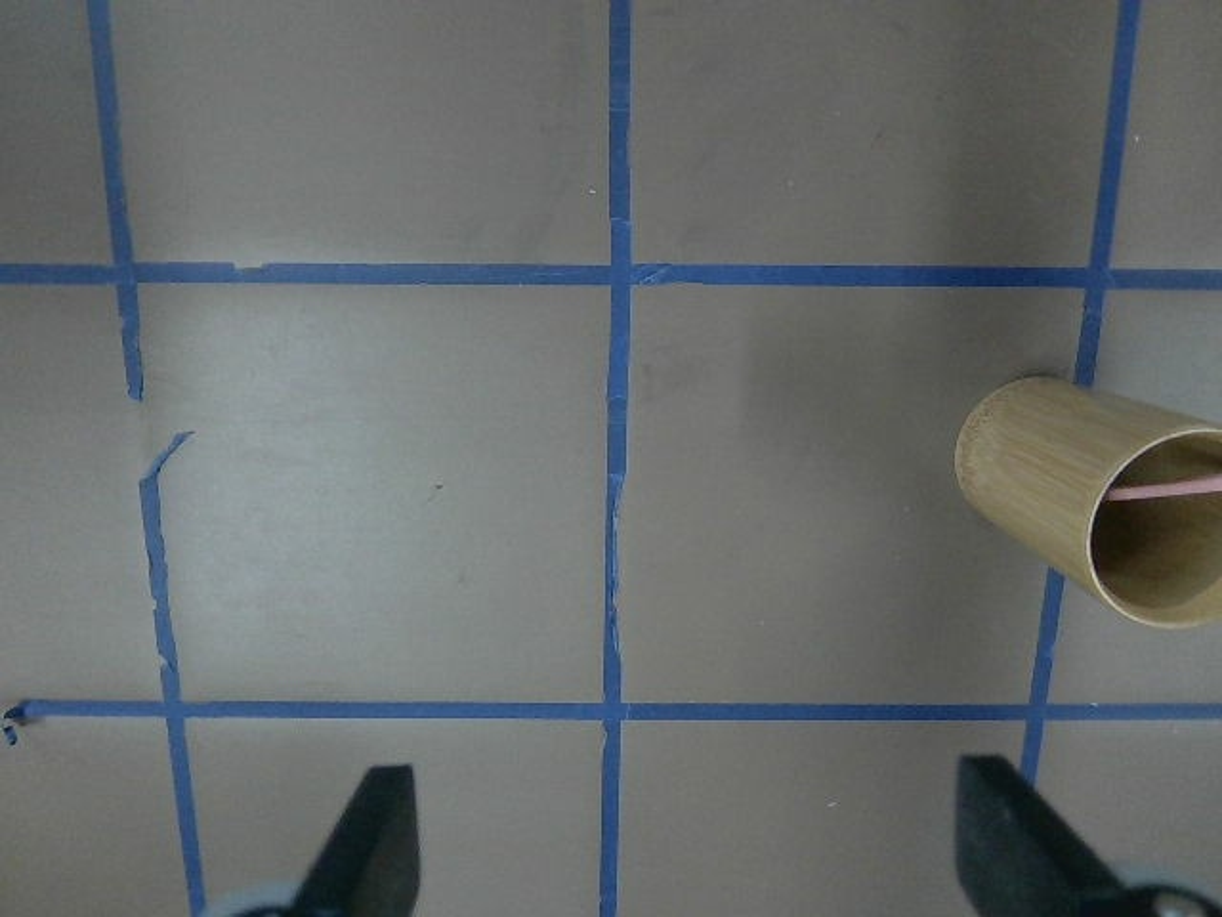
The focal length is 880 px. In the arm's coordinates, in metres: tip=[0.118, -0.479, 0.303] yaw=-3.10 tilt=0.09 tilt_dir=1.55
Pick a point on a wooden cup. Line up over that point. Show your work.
Wooden cup: at (1045, 444)
Where the gripper would land: (642, 467)
Gap right in the image ≈ 0.171 m
Gap up in the image ≈ 0.021 m
Image right, in the arm's axes = (cos(yaw), sin(yaw)) = (cos(-3.10), sin(-3.10)) = (-0.999, -0.042)
Image up, in the arm's axes = (-sin(yaw), cos(yaw)) = (0.042, -0.999)
Move = gap right × image right + gap up × image up = 0.171 × (-0.999, -0.042) + 0.021 × (0.042, -0.999) = (-0.170, -0.028) m
Goal = tip + move = (0.118, -0.479) + (-0.170, -0.028) = (-0.052, -0.507) m
Distance to move = √((-0.170)² + (-0.028)²) = 0.172 m
Lined up before moving (within 0.02 m)? 0.172 ≥ 0.02, so no
